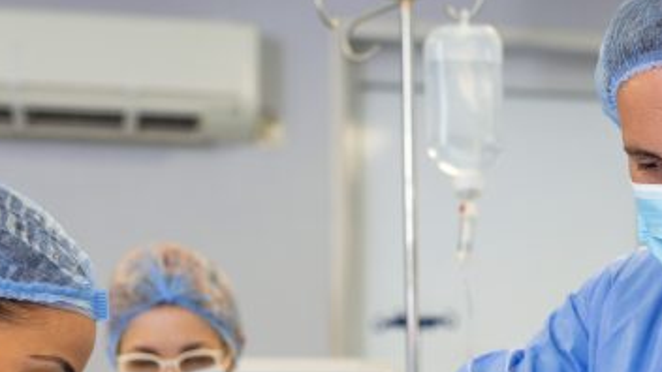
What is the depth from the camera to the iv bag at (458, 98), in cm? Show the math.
Edge pixels: (463, 21), (463, 196)
True span parallel to the image plane ~ 31.2 cm
Span in pixels = 196 - 21 = 175 px
Focal length ~ 1560 px
Distance = focal length * true span / span in pixels = 1560 * 31.2 / 175 = 278.1 cm
